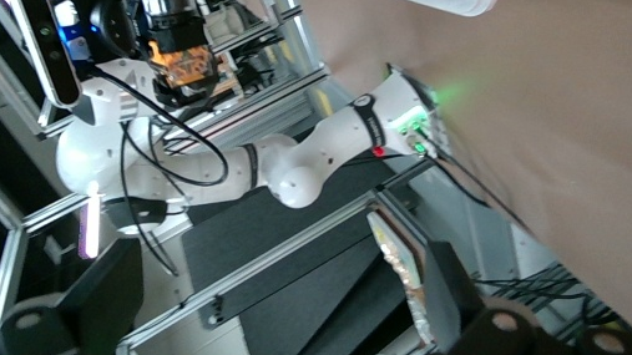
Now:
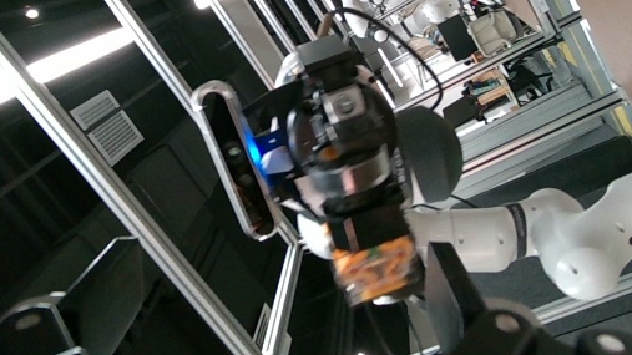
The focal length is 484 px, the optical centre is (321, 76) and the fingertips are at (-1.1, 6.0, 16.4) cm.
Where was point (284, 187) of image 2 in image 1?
[85, 69]
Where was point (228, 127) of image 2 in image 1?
[41, 9]
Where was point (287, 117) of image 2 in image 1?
[90, 11]
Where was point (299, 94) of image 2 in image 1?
out of view
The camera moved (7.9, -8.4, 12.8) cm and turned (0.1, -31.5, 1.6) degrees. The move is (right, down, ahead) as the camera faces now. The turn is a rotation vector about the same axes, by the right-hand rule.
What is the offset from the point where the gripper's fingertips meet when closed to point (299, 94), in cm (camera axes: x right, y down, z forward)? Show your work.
Match in image 1: out of view, so can't triangulate
Depth by eye ≈ 30.0 cm
Right of the camera = (x − centre x) × depth / focal length = (299 − 321) × 30.0 / 484 = -1.4 cm
Down from the camera = (y − centre y) × depth / focal length = (94 − 76) × 30.0 / 484 = 1.1 cm
From the fingertips = (right, down, depth) − fingertips = (-1.4, 1.1, 30.0) − (-1.1, 6.0, 16.4) = (-0.3, -4.9, 13.6) cm
Between the fingers? no
